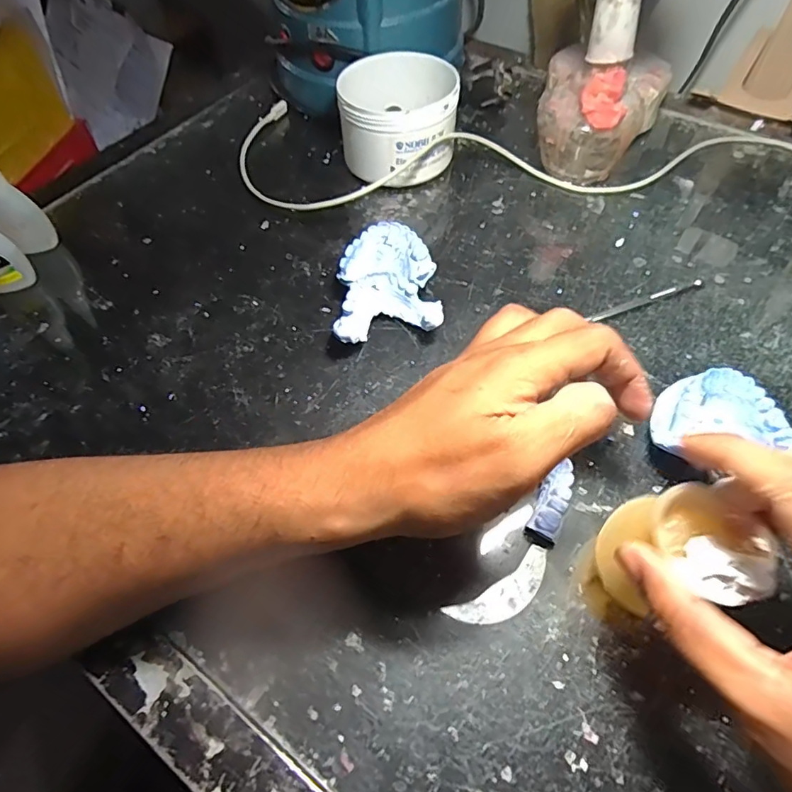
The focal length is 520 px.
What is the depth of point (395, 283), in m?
0.33
